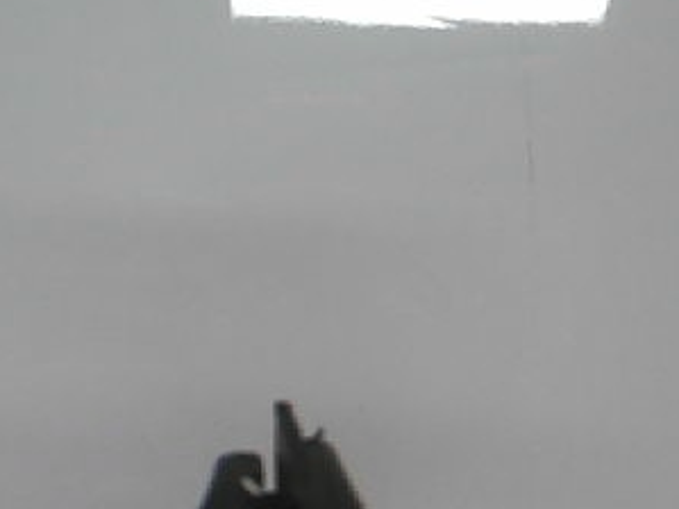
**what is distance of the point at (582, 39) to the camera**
about 34.3 cm

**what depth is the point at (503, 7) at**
about 34.1 cm

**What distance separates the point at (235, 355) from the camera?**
about 36.0 cm

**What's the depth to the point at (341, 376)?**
about 36.2 cm

